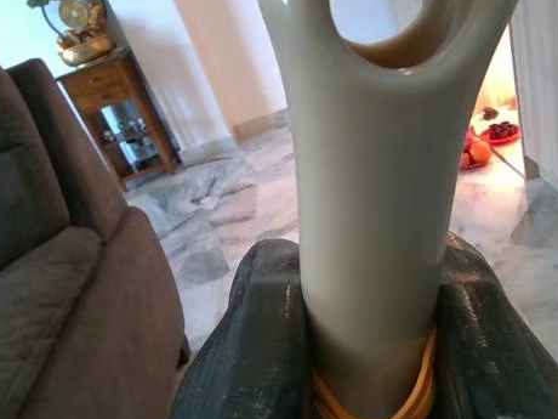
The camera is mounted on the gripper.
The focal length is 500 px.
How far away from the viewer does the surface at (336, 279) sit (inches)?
Looks like 2.6in.
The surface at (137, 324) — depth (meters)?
1.045m, roughly.
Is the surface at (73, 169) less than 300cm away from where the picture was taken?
Yes.
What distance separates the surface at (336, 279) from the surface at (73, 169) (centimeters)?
Just about 111.7cm.
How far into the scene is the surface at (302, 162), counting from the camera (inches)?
It's 2.6in away.
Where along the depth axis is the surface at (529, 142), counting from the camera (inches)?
Somewhere near 59.2in.
